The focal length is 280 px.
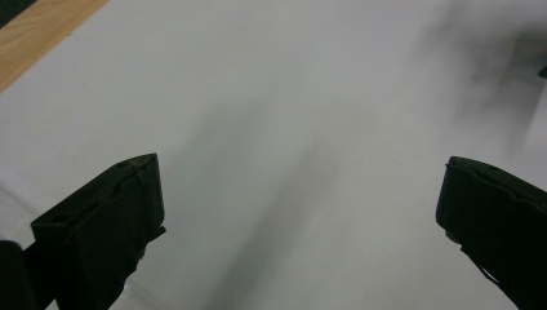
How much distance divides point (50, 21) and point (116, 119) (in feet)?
0.529

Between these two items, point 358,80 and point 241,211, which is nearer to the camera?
point 241,211

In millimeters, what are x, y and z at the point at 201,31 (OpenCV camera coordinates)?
(-76, -131, 297)

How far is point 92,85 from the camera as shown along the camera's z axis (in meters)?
0.269

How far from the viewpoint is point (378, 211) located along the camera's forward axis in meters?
0.232

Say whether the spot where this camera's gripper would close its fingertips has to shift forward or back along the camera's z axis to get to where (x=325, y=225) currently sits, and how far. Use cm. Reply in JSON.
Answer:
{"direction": "forward", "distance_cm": 11.3}

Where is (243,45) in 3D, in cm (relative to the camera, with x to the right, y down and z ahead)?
(-3.2, -11.4, 29.1)

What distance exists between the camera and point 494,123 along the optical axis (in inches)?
10.42

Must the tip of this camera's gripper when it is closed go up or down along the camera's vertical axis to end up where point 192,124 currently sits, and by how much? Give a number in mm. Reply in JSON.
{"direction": "up", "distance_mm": 35}

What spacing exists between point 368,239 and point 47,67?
13.45 inches

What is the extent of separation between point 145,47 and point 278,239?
234 millimetres

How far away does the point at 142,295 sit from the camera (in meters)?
0.204

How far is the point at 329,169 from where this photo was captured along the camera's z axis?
0.800 ft

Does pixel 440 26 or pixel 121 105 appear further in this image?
pixel 440 26

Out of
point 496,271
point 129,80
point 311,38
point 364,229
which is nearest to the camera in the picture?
point 496,271

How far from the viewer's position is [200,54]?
11.24 inches

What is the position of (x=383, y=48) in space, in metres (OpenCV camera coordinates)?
(0.116, -0.113, 0.294)

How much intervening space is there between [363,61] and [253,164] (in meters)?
0.158

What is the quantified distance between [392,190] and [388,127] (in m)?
0.061

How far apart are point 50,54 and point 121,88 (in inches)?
3.50

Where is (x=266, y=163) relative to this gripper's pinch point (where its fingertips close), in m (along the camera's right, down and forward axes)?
(-0.016, 0.000, 0.131)

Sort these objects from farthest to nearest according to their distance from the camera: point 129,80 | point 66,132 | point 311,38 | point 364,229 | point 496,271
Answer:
point 311,38
point 129,80
point 66,132
point 364,229
point 496,271

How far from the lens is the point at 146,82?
0.272 metres

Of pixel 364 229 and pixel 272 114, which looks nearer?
pixel 364 229

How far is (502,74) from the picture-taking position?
0.939ft

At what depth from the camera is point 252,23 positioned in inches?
11.91

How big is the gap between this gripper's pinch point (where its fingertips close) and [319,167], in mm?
134
